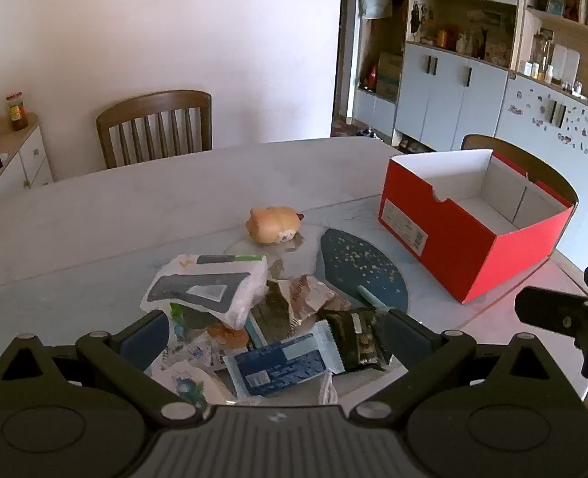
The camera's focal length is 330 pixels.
From the viewpoint of this photo, the dark blue speckled placemat at [362, 268] is 433 mm away.
In this photo, of the dark camouflage packet at [358, 337] and the orange plush toy at [273, 225], the more distant one is the orange plush toy.
The straight-line distance between the open red box at [475, 225] and the orange plush toy at [273, 225] is 254 mm.
In this image, the depth of the open red box at [475, 225] is roughly 341 mm.
Between the blue packet at [280, 366] and pixel [245, 243], the nearer to the camera turns out to be the blue packet at [280, 366].
